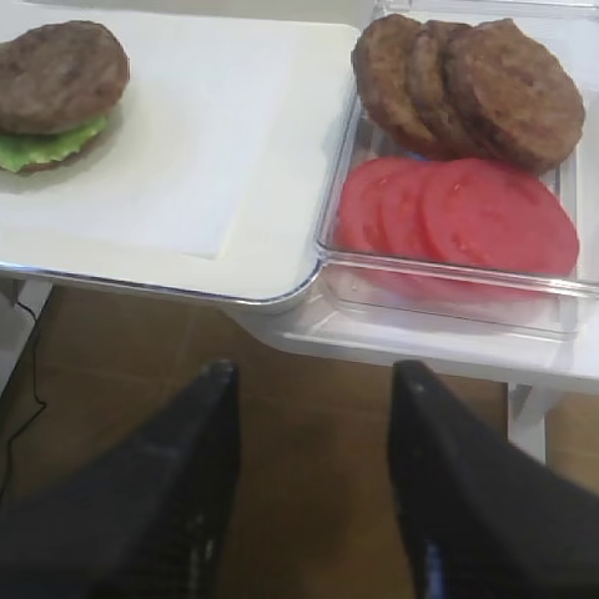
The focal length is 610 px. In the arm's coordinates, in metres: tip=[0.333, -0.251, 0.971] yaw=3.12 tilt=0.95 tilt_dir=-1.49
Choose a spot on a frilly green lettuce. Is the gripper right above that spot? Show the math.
Frilly green lettuce: at (11, 152)
Where the gripper would land: (366, 537)
Error right in the picture ≈ -0.197 m
Error up in the picture ≈ 0.211 m
Picture right, in the arm's axes = (cos(yaw), sin(yaw)) = (cos(3.12), sin(3.12)) = (-1.000, 0.022)
Picture up, in the arm's axes = (-sin(yaw), cos(yaw)) = (-0.022, -1.000)
Move = error right · picture right + error up · picture up = -0.197 · (-1.000, 0.022) + 0.211 · (-0.022, -1.000) = (0.192, -0.215) m
New position = tip + move = (0.333, -0.251) + (0.192, -0.215) = (0.525, -0.466) m
Length of the move = √(0.192² + (-0.215)²) = 0.288 m
Lined up (within 0.02 m)? 0.288 ≥ 0.02, so no
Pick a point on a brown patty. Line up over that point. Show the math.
Brown patty: at (517, 100)
Where the gripper would land: (366, 537)
Error right in the picture ≈ 0.090 m
Error up in the picture ≈ 0.204 m
Picture right, in the arm's axes = (cos(yaw), sin(yaw)) = (cos(3.12), sin(3.12)) = (-1.000, 0.022)
Picture up, in the arm's axes = (-sin(yaw), cos(yaw)) = (-0.022, -1.000)
Move = error right · picture right + error up · picture up = 0.090 · (-1.000, 0.022) + 0.204 · (-0.022, -1.000) = (-0.094, -0.202) m
New position = tip + move = (0.333, -0.251) + (-0.094, -0.202) = (0.239, -0.453) m
Length of the move = √((-0.094)² + (-0.202)²) = 0.223 m
Lined up before the move (within 0.02 m)? 0.223 ≥ 0.02, so no
